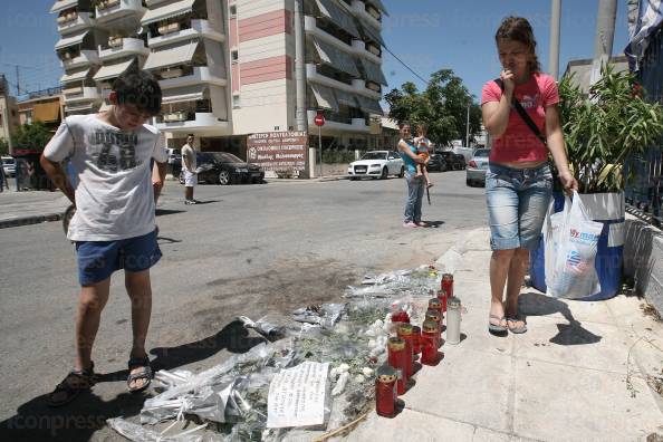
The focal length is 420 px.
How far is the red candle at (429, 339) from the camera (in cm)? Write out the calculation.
Edges: (430, 319), (430, 365)
True size ≈ 25.9 cm
Size in pixels = 365 - 319 = 46 px
Depth = focal length * true size / size in pixels = 420 * 25.9 / 46 = 236.5 cm
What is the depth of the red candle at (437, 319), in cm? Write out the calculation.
Edges: (425, 314), (442, 340)
True size ≈ 19.2 cm
Size in pixels = sqrt((442 - 425)^2 + (340 - 314)^2) = 31 px
Depth = focal length * true size / size in pixels = 420 * 19.2 / 31 = 260.1 cm
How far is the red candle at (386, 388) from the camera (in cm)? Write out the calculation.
Edges: (386, 364), (385, 417)
True size ≈ 24.4 cm
Size in pixels = sqrt((386 - 385)^2 + (417 - 364)^2) = 53 px
Depth = focal length * true size / size in pixels = 420 * 24.4 / 53 = 193.4 cm
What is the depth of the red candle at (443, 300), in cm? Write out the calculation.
Edges: (440, 289), (445, 312)
True size ≈ 16.2 cm
Size in pixels = sqrt((445 - 440)^2 + (312 - 289)^2) = 24 px
Depth = focal length * true size / size in pixels = 420 * 16.2 / 24 = 283.5 cm
